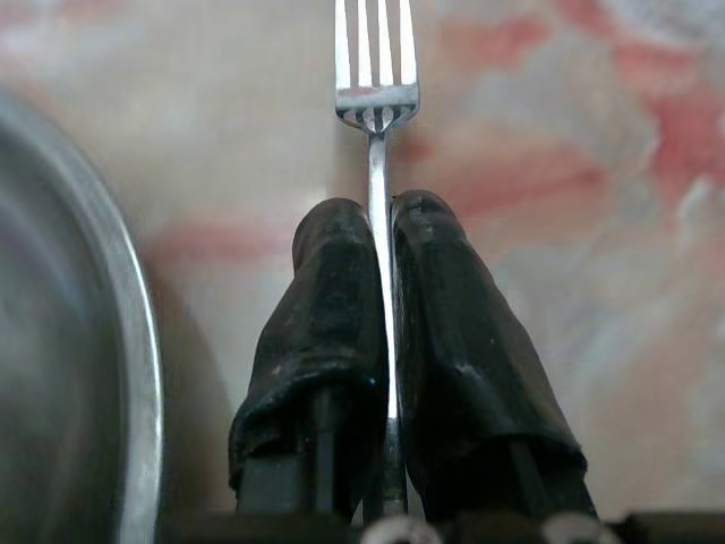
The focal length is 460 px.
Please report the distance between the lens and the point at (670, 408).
Estimated at 9.9cm.
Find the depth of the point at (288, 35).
Its depth is about 15.0cm.
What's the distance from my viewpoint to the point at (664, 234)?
It's roughly 12.1cm from the lens.
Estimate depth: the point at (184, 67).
The point at (184, 67) sits about 14.4cm away.
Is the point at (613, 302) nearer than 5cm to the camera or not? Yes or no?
no
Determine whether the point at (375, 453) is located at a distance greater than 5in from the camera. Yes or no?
no
